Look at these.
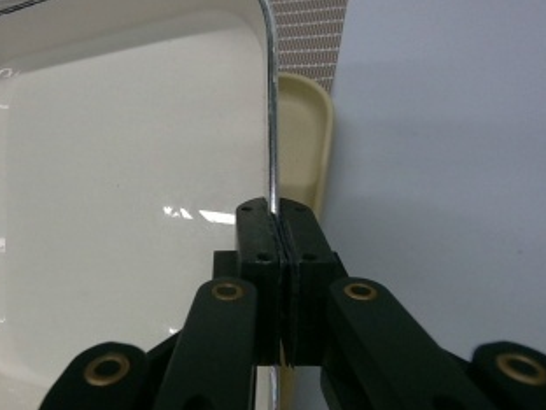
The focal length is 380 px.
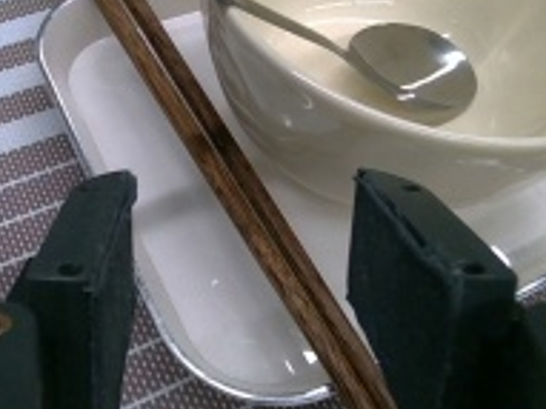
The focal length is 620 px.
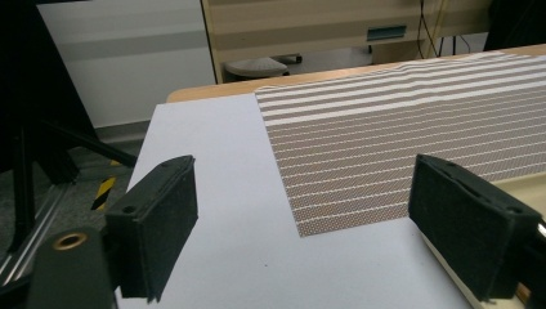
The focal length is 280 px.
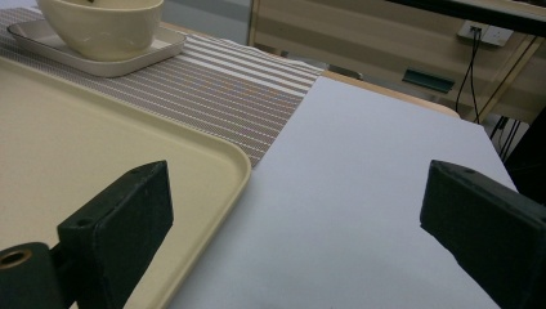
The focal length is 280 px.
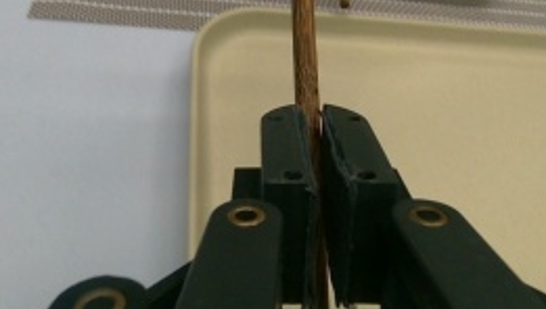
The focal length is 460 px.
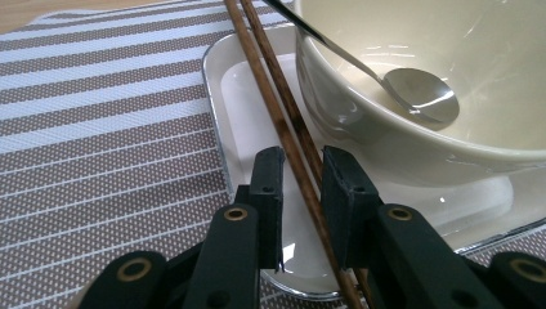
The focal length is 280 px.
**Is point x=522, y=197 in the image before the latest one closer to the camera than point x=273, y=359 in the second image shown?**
No.

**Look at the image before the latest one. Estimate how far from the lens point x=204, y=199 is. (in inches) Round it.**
Approximately 7 in.

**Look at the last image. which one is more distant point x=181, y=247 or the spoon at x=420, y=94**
The spoon at x=420, y=94.

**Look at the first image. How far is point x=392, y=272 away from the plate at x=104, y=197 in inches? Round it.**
Approximately 5 in.

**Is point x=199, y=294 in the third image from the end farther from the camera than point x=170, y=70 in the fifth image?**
No.

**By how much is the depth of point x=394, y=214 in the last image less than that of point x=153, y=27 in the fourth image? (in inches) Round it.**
9 in.

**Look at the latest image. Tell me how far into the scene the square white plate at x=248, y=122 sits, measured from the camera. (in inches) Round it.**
Approximately 6 in.

